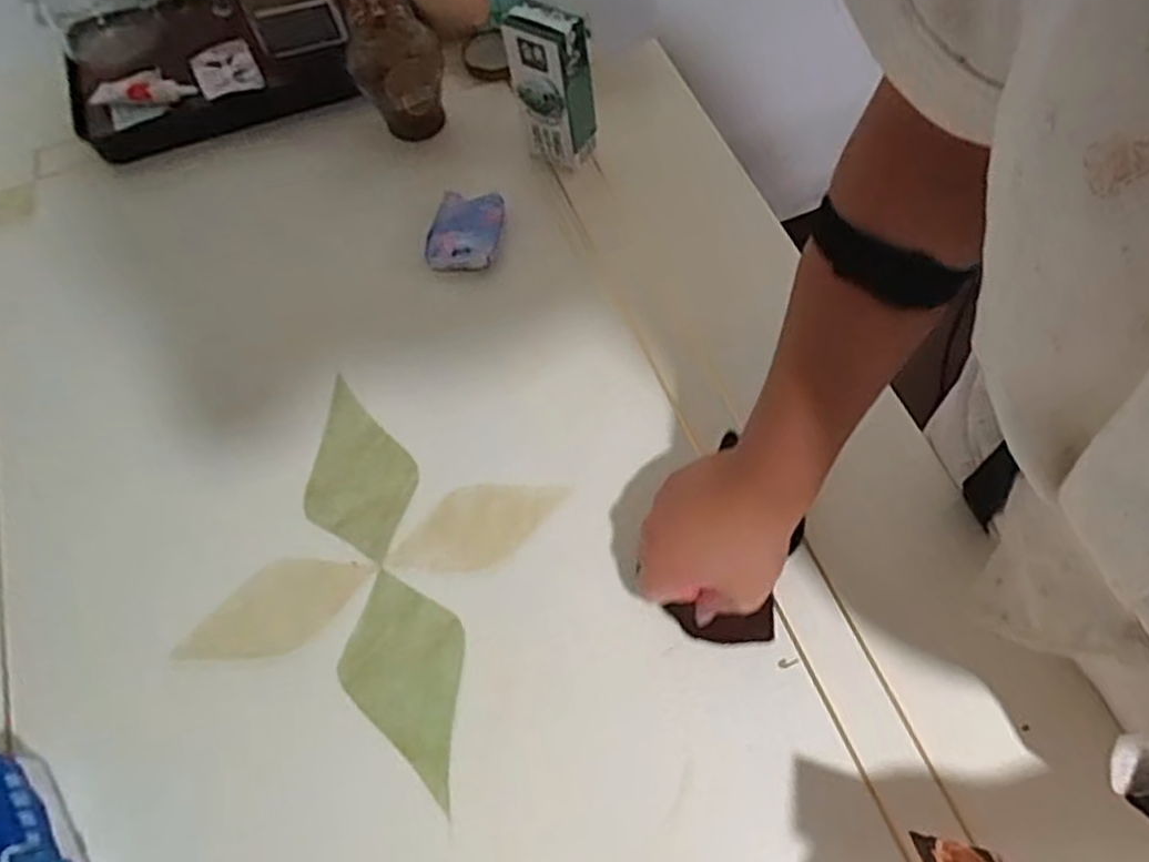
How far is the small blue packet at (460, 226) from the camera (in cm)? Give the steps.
Endpoints: (427, 231), (503, 231)
Physical span ≈ 6.4 cm
Apparent span = 503 − 427 = 76 px
Focal length ≈ 810 px
Depth = focal length × physical span ÷ apparent span = 810 × 6.4 ÷ 76 = 68.2 cm
